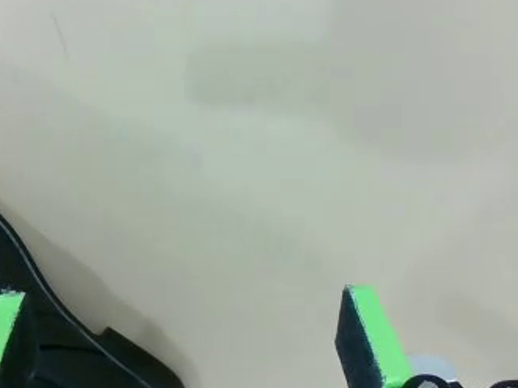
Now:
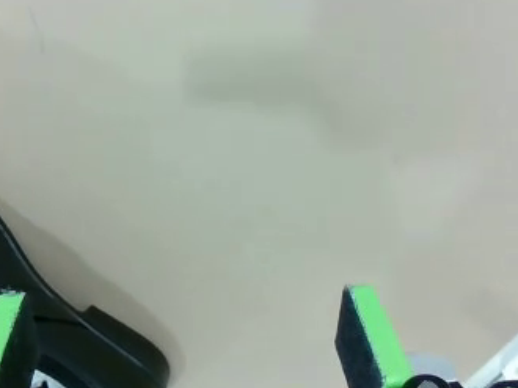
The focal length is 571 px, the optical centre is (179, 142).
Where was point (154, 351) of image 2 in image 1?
[170, 375]
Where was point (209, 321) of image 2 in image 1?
[230, 350]
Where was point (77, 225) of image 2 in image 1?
[97, 245]
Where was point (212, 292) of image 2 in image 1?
[235, 322]
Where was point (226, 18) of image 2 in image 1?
[268, 38]
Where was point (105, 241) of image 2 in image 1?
[126, 263]
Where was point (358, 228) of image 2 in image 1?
[393, 266]
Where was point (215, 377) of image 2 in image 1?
out of view
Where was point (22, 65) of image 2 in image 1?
[44, 74]
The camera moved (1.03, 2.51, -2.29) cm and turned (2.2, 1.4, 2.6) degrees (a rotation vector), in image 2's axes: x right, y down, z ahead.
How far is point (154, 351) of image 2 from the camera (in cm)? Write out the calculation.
In image 1: (170, 375)
Lens distortion: too large to triangulate
Estimated depth ≈ 36.5 cm
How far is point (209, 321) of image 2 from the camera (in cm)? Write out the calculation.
In image 1: (230, 350)
Lens distortion: too large to triangulate
Estimated depth ≈ 35.9 cm
